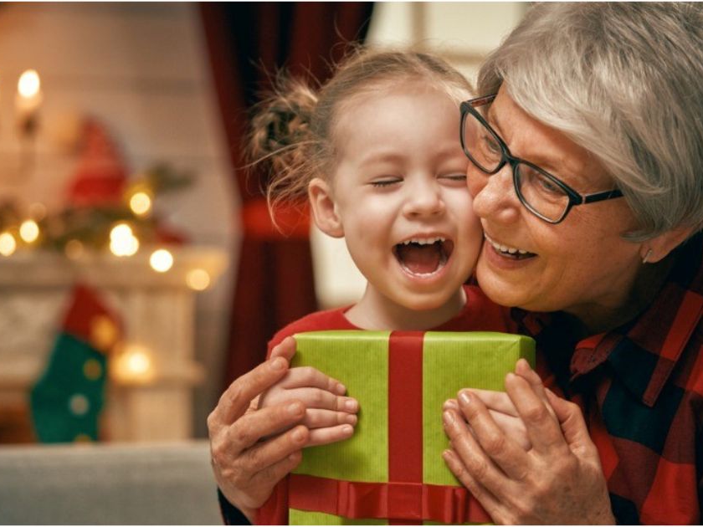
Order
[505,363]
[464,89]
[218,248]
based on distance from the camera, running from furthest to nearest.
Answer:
[218,248] → [464,89] → [505,363]

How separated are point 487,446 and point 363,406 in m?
0.12

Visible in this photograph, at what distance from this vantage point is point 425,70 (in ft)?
4.10

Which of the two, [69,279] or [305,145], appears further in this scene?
[69,279]

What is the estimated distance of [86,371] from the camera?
3.07 meters

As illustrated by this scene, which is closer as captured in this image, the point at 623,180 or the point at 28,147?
the point at 623,180

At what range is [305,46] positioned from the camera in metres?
3.48

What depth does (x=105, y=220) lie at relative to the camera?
3.12 m

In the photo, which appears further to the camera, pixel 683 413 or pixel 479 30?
pixel 479 30

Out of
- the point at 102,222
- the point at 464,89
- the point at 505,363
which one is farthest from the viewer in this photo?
the point at 102,222

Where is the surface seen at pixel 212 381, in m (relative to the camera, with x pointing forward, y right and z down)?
(3.69, -0.47, 0.40)

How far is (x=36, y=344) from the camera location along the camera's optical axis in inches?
122

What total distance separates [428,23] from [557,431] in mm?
3063

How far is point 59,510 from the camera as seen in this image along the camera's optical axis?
1627 millimetres

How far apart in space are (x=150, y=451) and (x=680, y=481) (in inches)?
36.0

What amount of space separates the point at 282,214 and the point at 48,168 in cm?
81

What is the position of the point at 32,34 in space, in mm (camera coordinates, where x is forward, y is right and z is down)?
(3529, -1030, -738)

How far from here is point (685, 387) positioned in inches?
42.2

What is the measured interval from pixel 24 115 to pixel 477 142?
2354mm

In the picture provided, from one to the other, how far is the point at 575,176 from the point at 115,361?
234 cm

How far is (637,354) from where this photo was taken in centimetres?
109

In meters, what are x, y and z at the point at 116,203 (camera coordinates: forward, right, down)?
(3.27, -0.70, -0.18)

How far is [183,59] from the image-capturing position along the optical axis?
3.67 metres
